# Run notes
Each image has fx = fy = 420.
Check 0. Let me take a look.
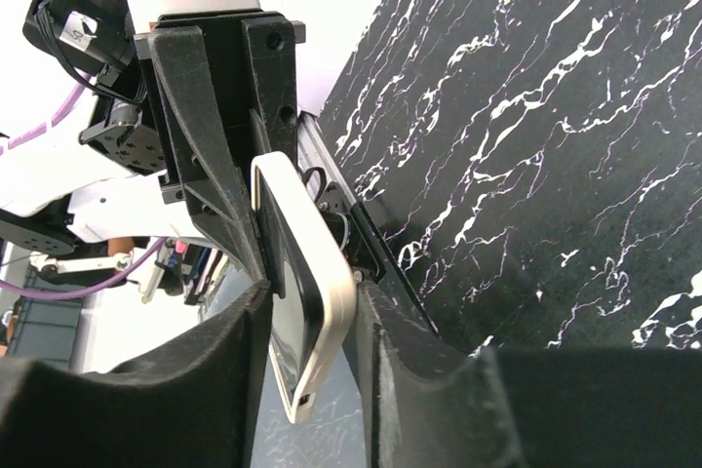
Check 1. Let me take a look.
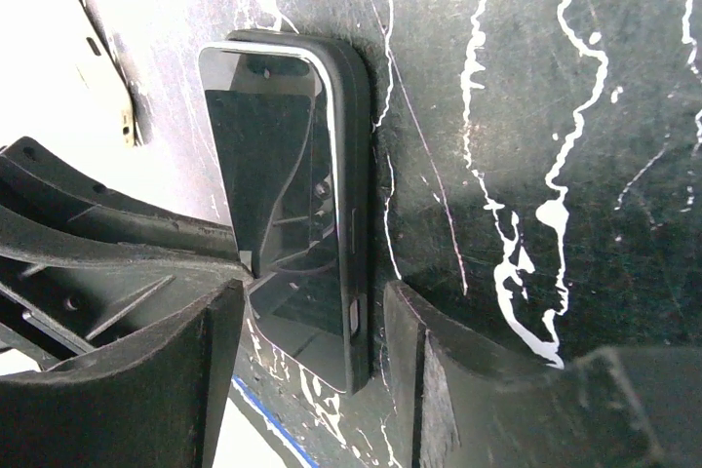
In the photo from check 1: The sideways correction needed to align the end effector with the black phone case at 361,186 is 0.017 m right.
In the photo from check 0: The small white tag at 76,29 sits 0.205 m from the gripper's fingertips.
